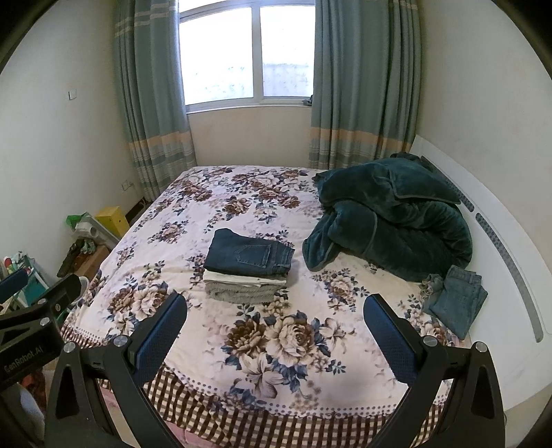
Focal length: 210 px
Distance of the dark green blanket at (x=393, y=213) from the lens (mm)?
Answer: around 837 mm
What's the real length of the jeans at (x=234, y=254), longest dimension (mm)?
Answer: around 317 mm
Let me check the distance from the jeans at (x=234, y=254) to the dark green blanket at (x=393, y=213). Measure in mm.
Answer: around 701 mm
